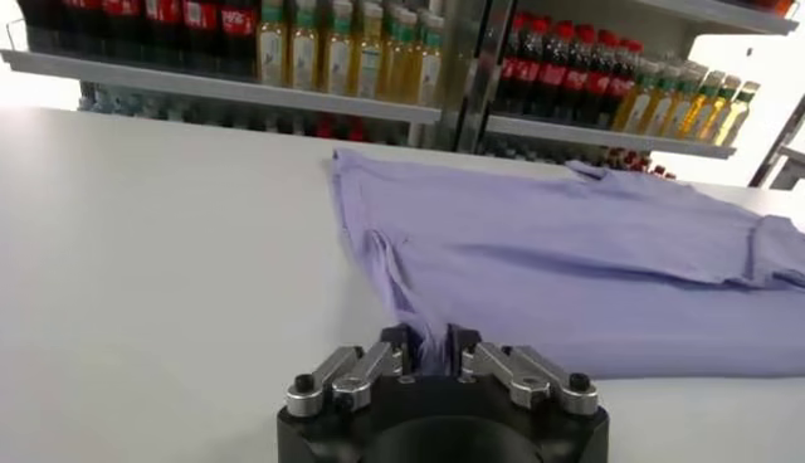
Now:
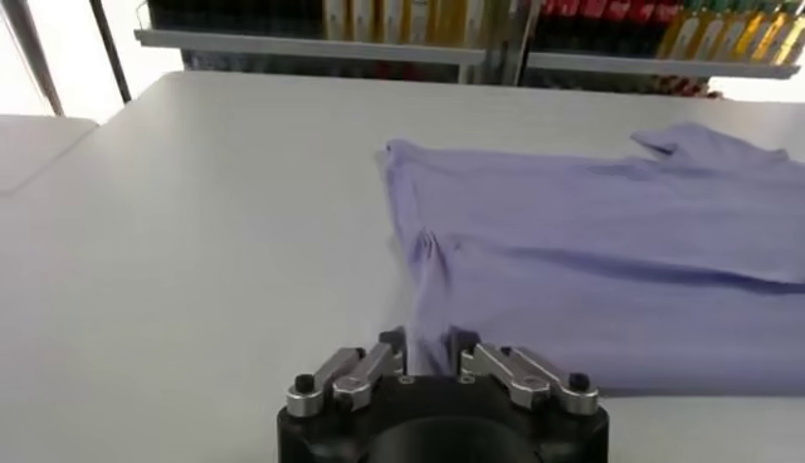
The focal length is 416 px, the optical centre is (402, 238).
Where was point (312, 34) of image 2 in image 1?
[242, 76]
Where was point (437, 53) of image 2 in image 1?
[387, 109]
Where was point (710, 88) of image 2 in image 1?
[653, 162]
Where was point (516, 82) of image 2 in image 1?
[473, 146]
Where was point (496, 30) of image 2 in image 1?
[452, 92]
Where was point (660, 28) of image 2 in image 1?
[615, 101]
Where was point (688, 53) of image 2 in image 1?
[640, 128]
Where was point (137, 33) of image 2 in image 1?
[7, 54]
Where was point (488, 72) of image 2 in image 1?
[443, 134]
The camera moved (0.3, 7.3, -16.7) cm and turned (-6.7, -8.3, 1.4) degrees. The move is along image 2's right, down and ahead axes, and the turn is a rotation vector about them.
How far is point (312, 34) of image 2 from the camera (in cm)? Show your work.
In image 1: (242, 76)
Lens distortion: small
Without the rotation = (242, 76) rotated by (6.7, 8.3, -1.4) degrees = (297, 29)
Disparity in x = 297 - 312 = -15 px
Pixels from centre = 297 - 402 = -105 px
Depth = (focal length * move right - pixels from centre * move ahead) / disparity = (416 * 0.3 - (-105) * (-16.7)) / (-15) = (124.8 - 1753.5) / (-15) = -1628.7 / (-15) = 108.6 cm
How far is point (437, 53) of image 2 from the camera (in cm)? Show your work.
In image 1: (387, 109)
Lens distortion: small
Without the rotation = (387, 109) rotated by (6.7, 8.3, -1.4) degrees = (444, 52)
Disparity in x = 444 - 437 = 7 px, too small to triangulate
Depth by eye ≈ 110.4 cm
